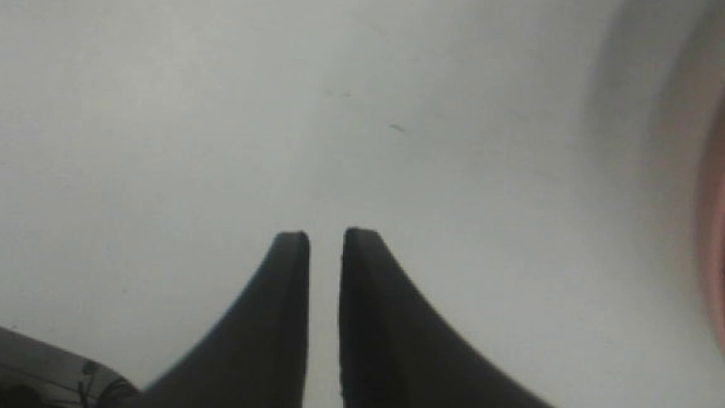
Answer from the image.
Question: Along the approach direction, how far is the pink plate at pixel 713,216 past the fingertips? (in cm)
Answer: about 9.0 cm

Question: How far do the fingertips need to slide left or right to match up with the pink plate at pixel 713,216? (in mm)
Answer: right: 138 mm

